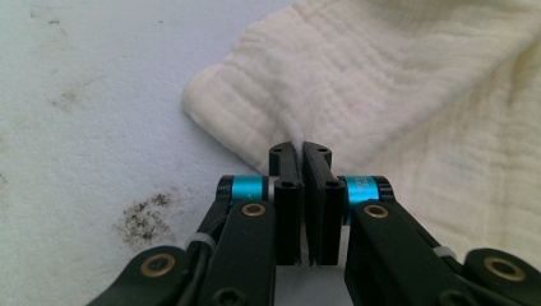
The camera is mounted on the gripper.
- How far apart, point to point, are the cloth at (383, 96) and the spot at (499, 194)? In centimetres, please. Tell me briefly.
- Somewhere around 6.1 centimeters.
- Identify whichever of the spot at (383, 232) and the cloth at (383, 96) lies farther from the camera. Tell me briefly.
- My answer is the cloth at (383, 96).
- is the spot at (408, 237) nearer to camera compared to the spot at (430, 100)
Answer yes or no.
- Yes
- Between the spot at (430, 100) and the spot at (408, 237), what's the distance? In centimetres, please. Tell me briefly.
- 8.8 centimeters
- Does the spot at (347, 202) or the spot at (499, 194) sit farther from the camera? Tell me briefly.
- Looks like the spot at (499, 194).
- Please determine how far apart the spot at (347, 202) and the spot at (148, 137) are. In centimetres, please. Tell me briefly.
- Close to 9.1 centimeters.
- For this image, determine the depth of the spot at (148, 137). In centimetres, please. Tell me briefly.
- 12.3 centimeters, roughly.
- Range to the spot at (443, 74)? In centimetres, please. Tell me briefly.
- Looks like 13.7 centimeters.
